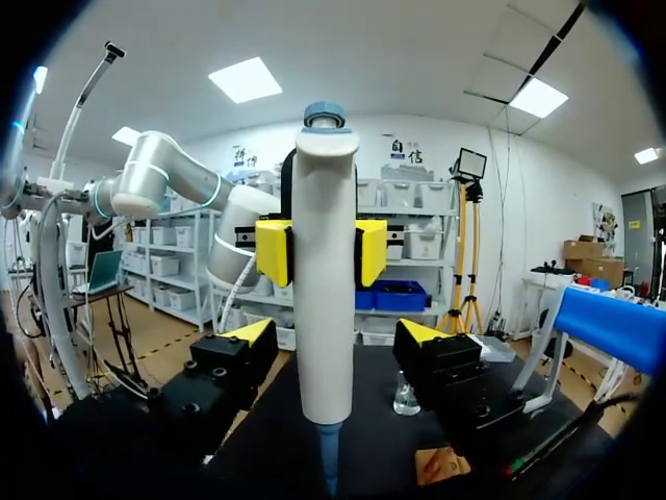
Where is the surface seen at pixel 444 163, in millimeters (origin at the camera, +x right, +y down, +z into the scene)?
(1219, -912, 2169)

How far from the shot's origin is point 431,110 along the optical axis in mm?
2052

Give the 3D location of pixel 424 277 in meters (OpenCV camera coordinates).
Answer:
(0.927, 0.367, 2.212)

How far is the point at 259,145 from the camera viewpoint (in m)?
2.515

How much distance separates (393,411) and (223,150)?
3.295 m

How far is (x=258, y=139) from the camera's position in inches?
99.30

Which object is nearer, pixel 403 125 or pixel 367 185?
pixel 367 185

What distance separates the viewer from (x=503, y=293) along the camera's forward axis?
2.036m

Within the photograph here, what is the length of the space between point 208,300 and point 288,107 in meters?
2.513

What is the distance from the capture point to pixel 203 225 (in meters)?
2.306

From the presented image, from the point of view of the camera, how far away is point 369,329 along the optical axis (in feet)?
6.317

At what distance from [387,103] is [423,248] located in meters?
1.650

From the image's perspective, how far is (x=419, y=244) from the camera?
5.431 feet

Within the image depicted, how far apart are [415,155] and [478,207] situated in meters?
0.928

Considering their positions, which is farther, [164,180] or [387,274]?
[387,274]

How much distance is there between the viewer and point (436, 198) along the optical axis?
5.535 feet

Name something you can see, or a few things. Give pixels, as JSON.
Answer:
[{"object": "pipette", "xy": [324, 260]}]

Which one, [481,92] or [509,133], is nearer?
[481,92]
